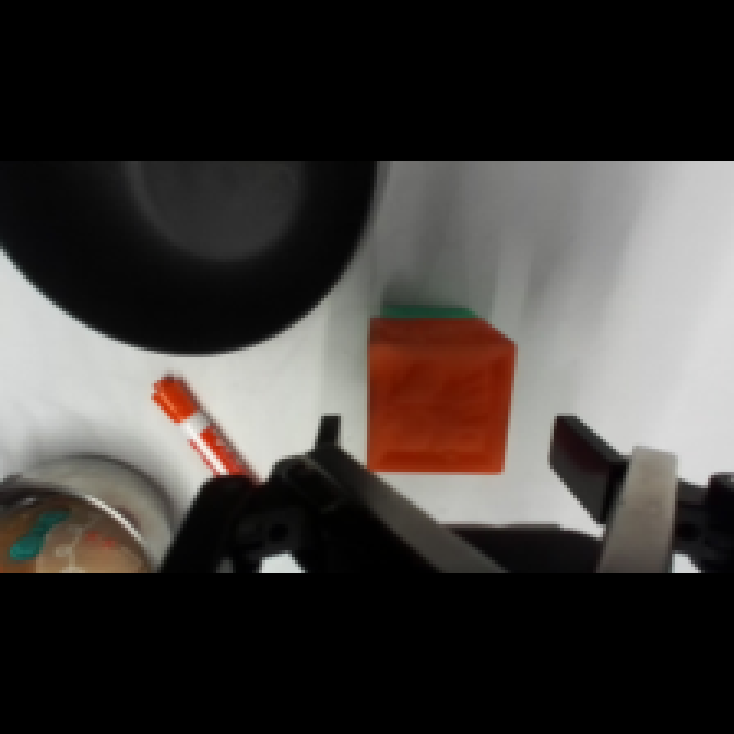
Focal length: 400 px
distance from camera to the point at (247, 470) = 26.9 cm.
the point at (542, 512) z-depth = 28.0 cm.
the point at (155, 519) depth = 25.6 cm.
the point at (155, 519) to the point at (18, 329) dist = 14.6 cm.
